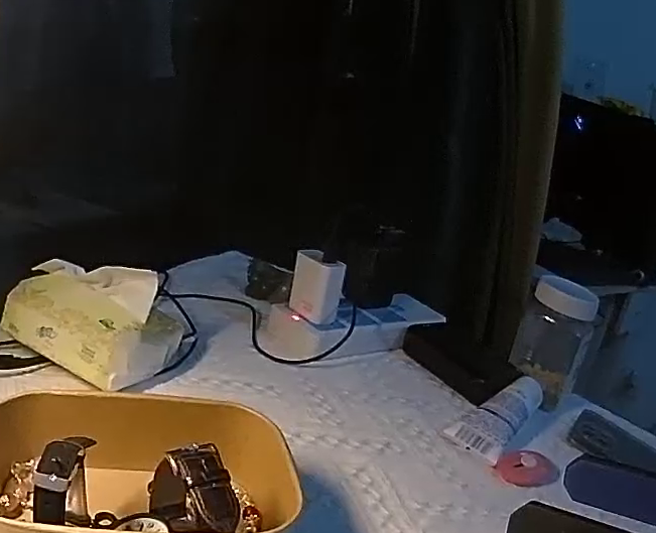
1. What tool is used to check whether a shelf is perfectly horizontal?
A spirit level.
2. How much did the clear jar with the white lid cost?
Can't tell from the photo.
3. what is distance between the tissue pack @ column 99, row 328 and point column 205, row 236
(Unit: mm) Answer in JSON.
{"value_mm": 381}
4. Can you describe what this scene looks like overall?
It is a dimly lit room with a table covered by a white textured cloth, next to a dark curtain. On the table are a yellowish container holding watches and jewelry, a pack of tissues, a power strip with a charger plugged in, a white tube and a few flat dark items. A clear jar with a white lid stands toward the right.
